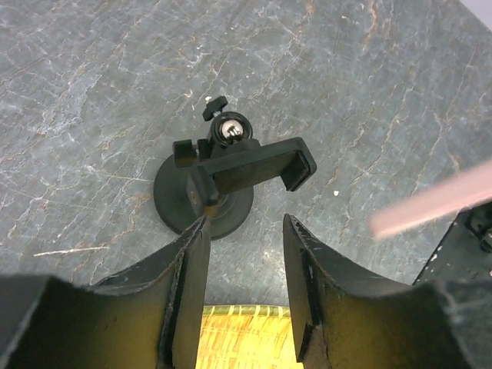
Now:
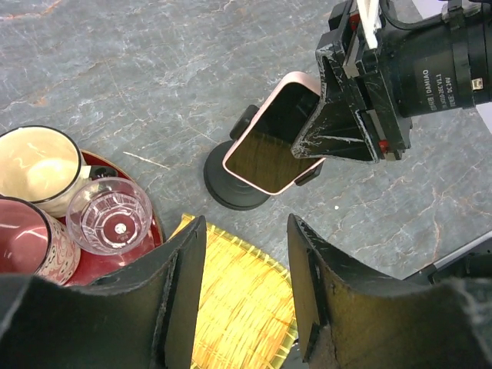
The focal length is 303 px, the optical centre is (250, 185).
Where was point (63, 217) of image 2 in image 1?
out of view
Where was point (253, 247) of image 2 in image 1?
[258, 307]
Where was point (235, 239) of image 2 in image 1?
[232, 310]
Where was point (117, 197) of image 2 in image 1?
hidden
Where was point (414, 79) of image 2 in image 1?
moved
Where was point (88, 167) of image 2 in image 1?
out of view
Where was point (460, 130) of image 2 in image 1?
[440, 25]
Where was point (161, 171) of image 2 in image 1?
[98, 256]
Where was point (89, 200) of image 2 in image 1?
out of view
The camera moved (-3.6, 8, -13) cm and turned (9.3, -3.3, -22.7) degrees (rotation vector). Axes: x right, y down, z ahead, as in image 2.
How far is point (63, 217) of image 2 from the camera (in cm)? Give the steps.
Match in image 1: out of view, so can't triangulate
Estimated depth ~ 34.9 cm
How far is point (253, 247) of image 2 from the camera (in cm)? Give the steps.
Match in image 1: (258, 307)
Lens distortion: small
With the camera's turn undone = (258, 307) rotated by (-9.3, 3.3, 22.7) degrees = (215, 364)
Disparity in y = 364 - 247 = 117 px
Pixels from centre = 364 - 185 = 179 px
Depth = (focal length * move down - pixels from centre * move ahead) / disparity = (303 * 8 - 179 * (-13)) / 117 = (2424 - (-2327)) / 117 = 4751 / 117 = 40.6 cm
